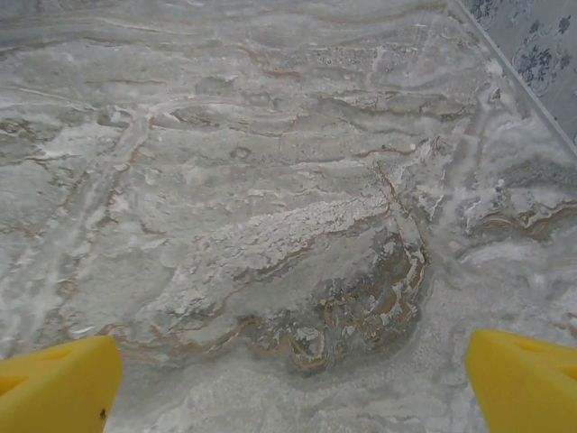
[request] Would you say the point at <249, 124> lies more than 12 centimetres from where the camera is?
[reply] yes
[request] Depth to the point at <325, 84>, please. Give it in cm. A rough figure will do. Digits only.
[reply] 29
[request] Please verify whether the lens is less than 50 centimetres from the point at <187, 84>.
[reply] yes
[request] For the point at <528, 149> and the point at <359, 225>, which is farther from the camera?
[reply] point at <528, 149>
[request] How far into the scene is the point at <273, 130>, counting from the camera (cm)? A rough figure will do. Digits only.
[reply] 26
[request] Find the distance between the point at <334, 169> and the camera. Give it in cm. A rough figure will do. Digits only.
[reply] 24
